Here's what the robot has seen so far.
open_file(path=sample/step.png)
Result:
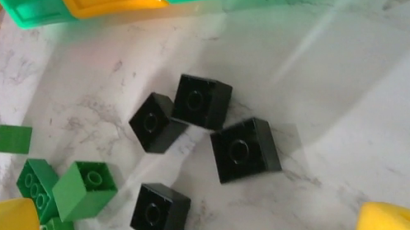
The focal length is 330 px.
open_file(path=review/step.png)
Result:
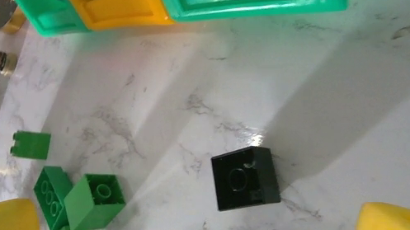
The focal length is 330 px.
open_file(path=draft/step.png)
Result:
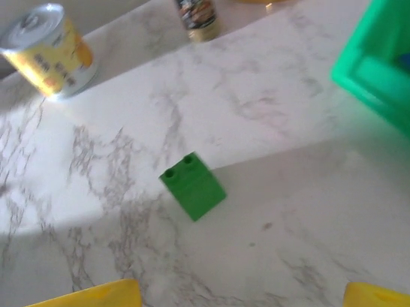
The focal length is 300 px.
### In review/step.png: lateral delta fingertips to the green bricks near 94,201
left: 3.3 in

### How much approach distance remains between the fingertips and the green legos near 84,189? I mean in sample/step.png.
4.9 in

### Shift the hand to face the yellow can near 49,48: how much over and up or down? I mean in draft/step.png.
left: 7.5 in, up: 2.8 in

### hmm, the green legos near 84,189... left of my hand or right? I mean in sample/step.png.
left

